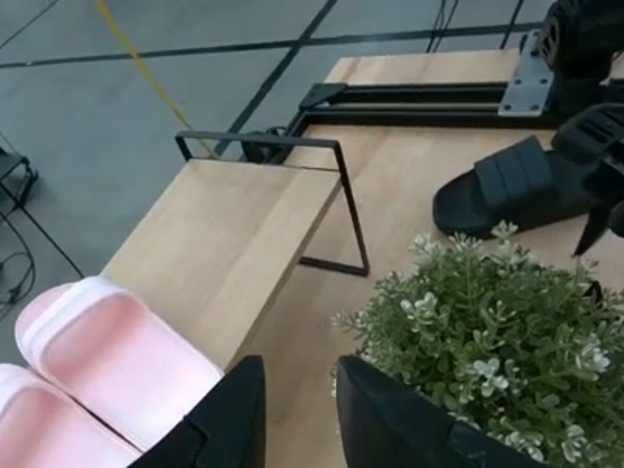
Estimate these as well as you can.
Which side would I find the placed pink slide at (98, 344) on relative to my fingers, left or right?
left
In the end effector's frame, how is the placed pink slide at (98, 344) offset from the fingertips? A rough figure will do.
13 cm to the left, 13 cm down, 26 cm forward
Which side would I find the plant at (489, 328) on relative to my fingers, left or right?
right
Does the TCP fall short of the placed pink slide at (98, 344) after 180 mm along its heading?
yep
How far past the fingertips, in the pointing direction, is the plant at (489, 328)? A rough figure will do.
16 cm
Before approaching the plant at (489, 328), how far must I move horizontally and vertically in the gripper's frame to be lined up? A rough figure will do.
12 cm to the right, 6 cm down
